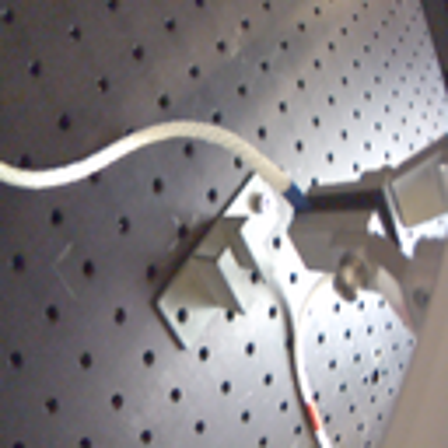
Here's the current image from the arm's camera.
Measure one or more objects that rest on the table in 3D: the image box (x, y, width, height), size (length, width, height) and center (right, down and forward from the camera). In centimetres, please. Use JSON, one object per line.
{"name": "metal mounting bracket", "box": [158, 178, 146, 168], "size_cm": [10.5, 5.9, 2.8], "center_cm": [1.4, 1.5, 20.9]}

